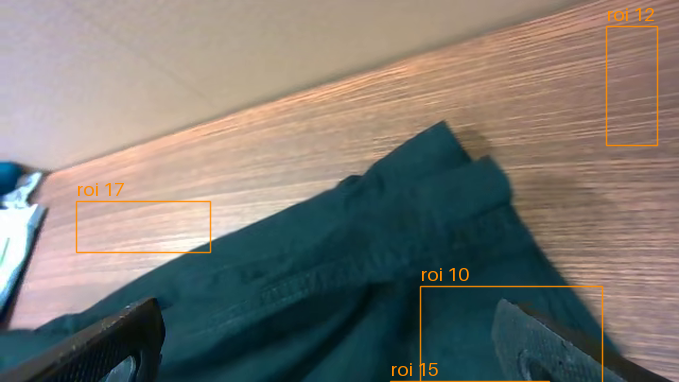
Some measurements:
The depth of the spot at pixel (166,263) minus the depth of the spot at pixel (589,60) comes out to 9.7cm.
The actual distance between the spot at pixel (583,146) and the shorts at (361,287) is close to 15.4cm.
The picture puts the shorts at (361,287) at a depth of 21.5cm.
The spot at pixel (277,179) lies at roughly 30.2cm from the camera.
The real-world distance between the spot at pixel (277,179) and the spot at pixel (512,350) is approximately 24.1cm.
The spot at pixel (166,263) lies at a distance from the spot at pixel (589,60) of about 35.8cm.
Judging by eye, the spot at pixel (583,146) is 19.5cm from the camera.
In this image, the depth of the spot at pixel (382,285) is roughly 21.3cm.
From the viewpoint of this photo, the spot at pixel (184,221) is 34.0cm away.
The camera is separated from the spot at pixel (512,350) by 8.7cm.
